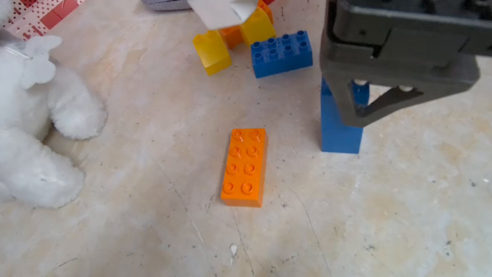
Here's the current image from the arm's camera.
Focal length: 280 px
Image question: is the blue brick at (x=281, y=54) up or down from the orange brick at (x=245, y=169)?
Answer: Up
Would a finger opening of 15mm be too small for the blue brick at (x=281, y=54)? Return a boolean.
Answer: True
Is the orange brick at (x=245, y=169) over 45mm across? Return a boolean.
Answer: False
